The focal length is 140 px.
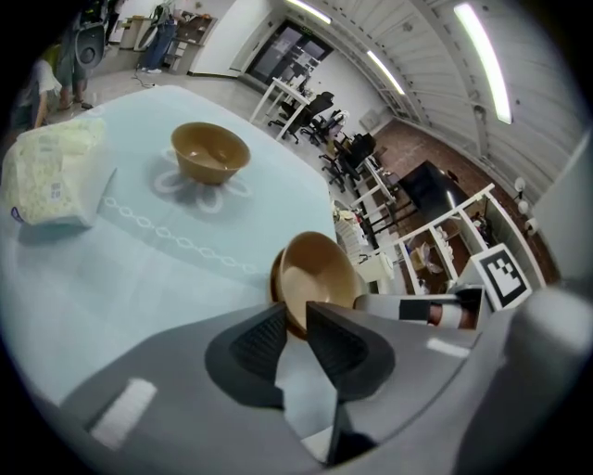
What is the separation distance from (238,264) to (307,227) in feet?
0.53

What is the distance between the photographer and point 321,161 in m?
2.85

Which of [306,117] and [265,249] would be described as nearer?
[265,249]

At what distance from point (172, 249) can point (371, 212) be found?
314.8cm

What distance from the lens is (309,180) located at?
38.8cm

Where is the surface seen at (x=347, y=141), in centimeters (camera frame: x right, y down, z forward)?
(114.7, -224.0, 283.8)

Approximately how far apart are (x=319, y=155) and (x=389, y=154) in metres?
2.00

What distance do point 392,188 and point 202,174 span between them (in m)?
3.22

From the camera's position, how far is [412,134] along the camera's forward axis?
2.62 m

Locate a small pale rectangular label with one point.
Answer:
[121,413]

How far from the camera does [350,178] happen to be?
388.2cm

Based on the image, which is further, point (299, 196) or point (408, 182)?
point (408, 182)

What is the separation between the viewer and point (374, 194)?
304.9 centimetres

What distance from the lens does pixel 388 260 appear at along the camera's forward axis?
1.39 m

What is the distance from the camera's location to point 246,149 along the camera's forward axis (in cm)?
19.4

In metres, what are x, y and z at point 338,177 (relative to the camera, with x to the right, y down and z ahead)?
(0.804, -1.197, 2.683)

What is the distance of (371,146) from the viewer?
7.543 feet

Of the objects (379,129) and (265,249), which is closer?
(265,249)
